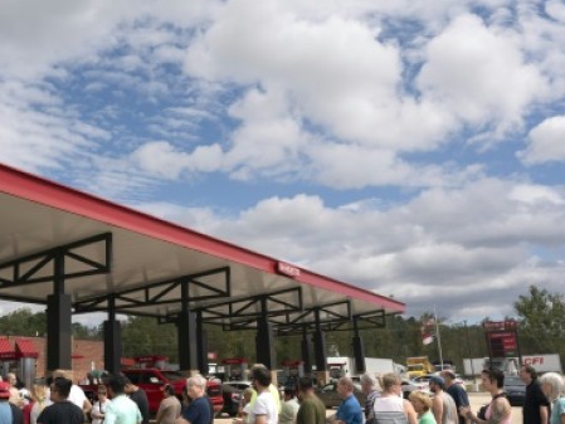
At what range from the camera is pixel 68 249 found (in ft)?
57.9

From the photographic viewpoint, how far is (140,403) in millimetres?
9686

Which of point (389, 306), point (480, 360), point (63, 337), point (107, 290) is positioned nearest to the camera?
point (63, 337)

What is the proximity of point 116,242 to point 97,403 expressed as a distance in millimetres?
7255

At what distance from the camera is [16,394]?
8.44 m

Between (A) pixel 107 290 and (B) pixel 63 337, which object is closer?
(B) pixel 63 337

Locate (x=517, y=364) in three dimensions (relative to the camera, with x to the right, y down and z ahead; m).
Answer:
(15.70, 10.44, 46.98)

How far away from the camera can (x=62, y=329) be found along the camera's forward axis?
1693 centimetres

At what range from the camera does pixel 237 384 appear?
2400 cm

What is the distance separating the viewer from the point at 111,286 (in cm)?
2487

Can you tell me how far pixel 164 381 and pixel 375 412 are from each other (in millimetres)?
14744

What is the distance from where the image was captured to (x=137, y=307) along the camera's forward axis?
28.5 metres

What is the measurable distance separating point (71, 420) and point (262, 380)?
2.07 metres

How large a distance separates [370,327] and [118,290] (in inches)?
814

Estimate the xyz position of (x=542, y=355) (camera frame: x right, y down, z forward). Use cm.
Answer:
(2204, 1246, 5993)

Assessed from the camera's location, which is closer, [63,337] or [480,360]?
[63,337]

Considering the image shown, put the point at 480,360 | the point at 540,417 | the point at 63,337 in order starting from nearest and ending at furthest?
the point at 540,417, the point at 63,337, the point at 480,360

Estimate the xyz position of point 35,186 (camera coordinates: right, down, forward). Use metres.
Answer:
(-5.13, -0.52, 12.44)

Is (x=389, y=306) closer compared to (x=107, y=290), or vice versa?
(x=107, y=290)

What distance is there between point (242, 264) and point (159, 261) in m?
2.87

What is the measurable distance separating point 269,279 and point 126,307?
23.1ft

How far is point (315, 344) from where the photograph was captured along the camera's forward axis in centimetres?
3865

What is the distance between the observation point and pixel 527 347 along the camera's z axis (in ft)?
213
